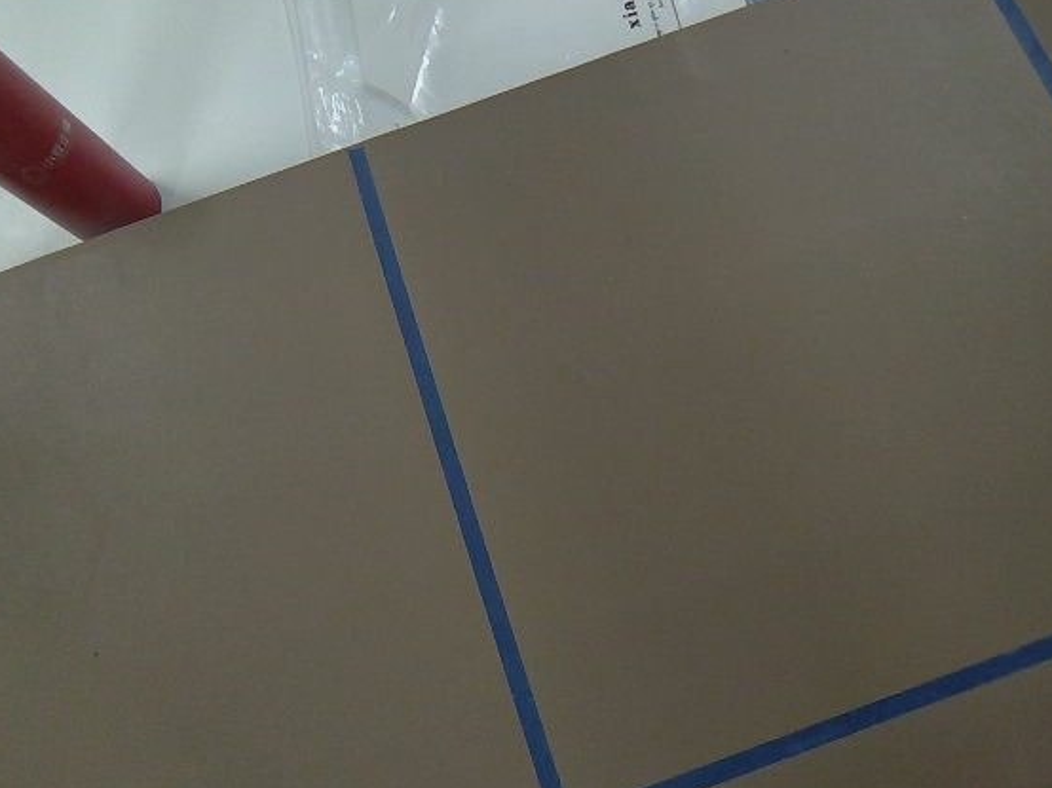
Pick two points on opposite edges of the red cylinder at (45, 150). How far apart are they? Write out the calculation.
Real size ~ 5.7 cm
Edges: (9, 192), (74, 118)
Apparent size = sqrt((74 - 9)**2 + (192 - 118)**2) = 98 px
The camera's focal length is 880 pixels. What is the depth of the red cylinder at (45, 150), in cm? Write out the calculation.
Distance = focal length * real size / apparent size = 880 * 5.7 / 98 = 51.2 cm
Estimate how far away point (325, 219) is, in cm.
53.1
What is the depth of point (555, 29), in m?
0.596
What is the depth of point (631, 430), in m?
0.483
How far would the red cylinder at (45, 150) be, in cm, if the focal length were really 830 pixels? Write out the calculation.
Distance = focal length * real size / apparent size = 830 * 5.7 / 98 = 48.3 cm
